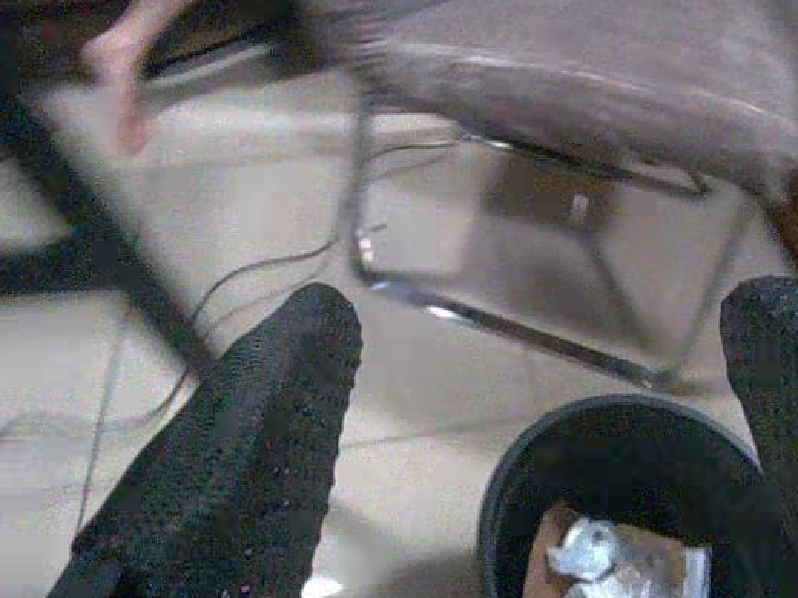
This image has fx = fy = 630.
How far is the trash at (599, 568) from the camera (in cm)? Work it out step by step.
Actual size ≈ 16.0 cm
Opposite edges: (530, 568), (708, 568)
Size in the image = 708 - 530 = 178 px
Depth = focal length × actual size / size in the image = 630 × 16.0 / 178 = 56.6 cm
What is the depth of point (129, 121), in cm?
97.5
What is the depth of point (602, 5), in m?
0.55
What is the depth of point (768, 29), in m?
0.53
